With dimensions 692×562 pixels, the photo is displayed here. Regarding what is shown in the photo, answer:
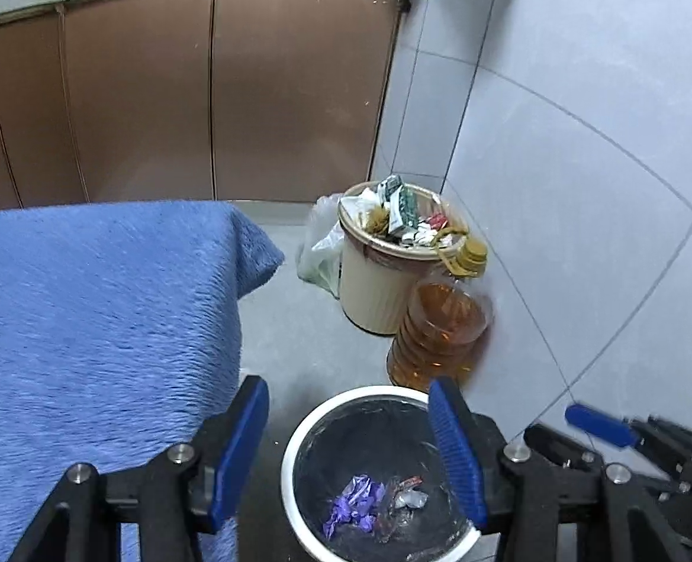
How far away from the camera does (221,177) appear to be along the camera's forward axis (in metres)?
0.975

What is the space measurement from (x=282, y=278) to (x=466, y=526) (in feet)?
2.453

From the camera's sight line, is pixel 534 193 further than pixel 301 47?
No

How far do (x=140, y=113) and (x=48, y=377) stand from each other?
881 mm

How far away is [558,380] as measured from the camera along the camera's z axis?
0.454m

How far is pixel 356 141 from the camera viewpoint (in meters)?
0.955

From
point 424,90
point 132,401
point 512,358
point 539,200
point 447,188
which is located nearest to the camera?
point 132,401

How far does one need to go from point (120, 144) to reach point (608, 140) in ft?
3.658

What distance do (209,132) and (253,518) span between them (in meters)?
0.909

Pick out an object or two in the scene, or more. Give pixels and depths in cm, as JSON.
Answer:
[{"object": "tiled wall", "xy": [621, 126], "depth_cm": 32.3}, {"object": "white bin", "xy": [295, 498], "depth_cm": 32.9}, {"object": "oil bottle", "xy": [440, 339], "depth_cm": 61.6}, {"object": "blue-covered table", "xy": [106, 303], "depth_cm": 23.3}, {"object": "full beige bin", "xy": [372, 291], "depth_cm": 75.4}]

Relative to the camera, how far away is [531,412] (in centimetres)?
50.6

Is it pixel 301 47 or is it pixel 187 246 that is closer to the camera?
pixel 187 246

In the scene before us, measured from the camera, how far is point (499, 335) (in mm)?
622

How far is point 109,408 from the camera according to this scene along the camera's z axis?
0.572 ft

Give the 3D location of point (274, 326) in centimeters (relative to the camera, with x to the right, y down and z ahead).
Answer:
(-16.7, 10.5, 83.1)

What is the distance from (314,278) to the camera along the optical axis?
945 millimetres

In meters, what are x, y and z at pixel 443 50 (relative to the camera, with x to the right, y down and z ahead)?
(0.203, -0.487, 0.637)

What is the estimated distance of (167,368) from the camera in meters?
0.203
